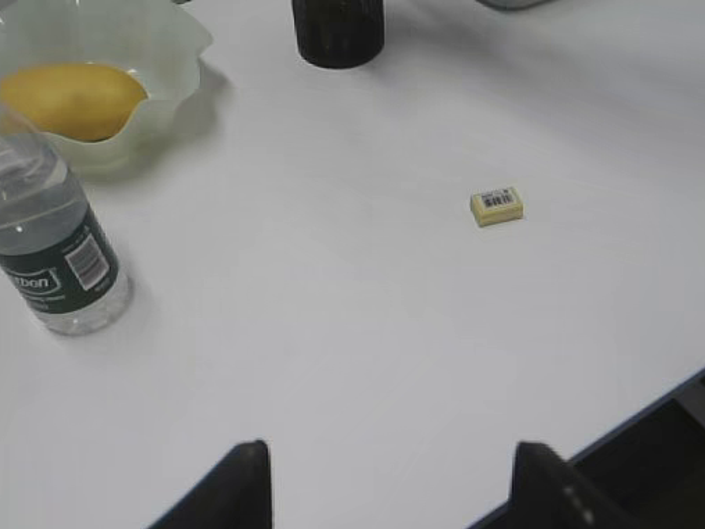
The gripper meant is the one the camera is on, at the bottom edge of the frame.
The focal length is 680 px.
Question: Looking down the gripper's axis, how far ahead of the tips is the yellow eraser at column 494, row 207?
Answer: Roughly 36.1 cm.

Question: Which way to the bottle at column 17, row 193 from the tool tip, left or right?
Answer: Left.

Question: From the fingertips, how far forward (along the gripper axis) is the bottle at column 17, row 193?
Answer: Roughly 24.2 cm.

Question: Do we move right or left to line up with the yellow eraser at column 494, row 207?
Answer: Right.

